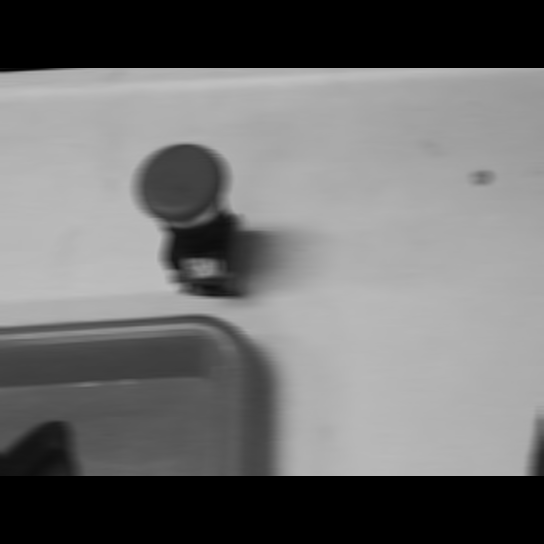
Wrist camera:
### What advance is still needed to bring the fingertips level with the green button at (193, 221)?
215 millimetres.

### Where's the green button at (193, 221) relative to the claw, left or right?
Left.

